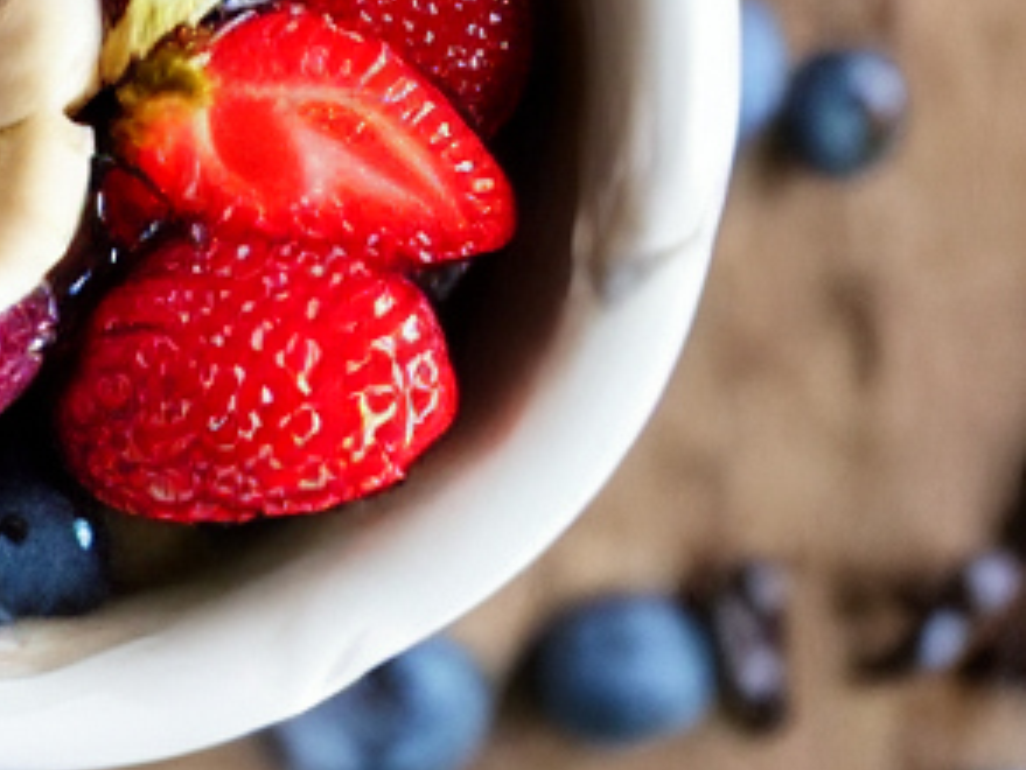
### The red strawberry near (253, 383) less wide than 5 cm? Reply YES or NO.
YES

### Measure longest side of the halved strawberry near (313, 141). Use cm.
3.4

### Distance of the halved strawberry near (313, 141) from the lens (cm)?
29.0

